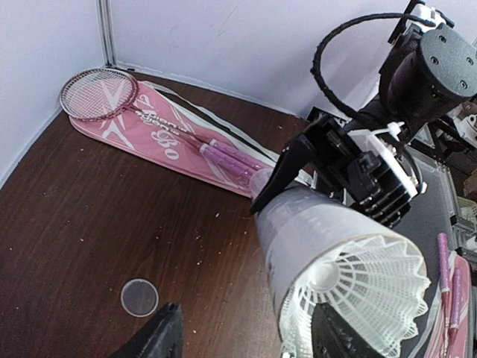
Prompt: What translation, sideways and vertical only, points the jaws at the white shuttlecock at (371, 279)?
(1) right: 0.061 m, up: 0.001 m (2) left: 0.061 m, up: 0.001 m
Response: 1

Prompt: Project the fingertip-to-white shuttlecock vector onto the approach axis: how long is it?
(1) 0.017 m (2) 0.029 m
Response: 1

